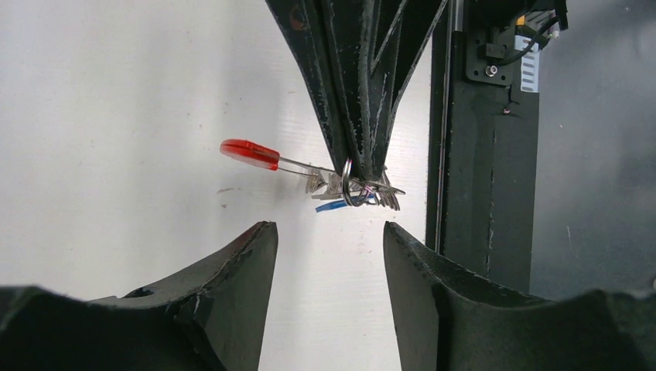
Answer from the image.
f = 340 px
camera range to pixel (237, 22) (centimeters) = 36
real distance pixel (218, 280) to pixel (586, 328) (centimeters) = 7
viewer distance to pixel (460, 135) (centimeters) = 42
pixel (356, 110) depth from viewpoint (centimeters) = 10
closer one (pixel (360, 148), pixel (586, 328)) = pixel (586, 328)
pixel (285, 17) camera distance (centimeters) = 9
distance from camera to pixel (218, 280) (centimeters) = 8
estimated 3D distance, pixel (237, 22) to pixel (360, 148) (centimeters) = 32
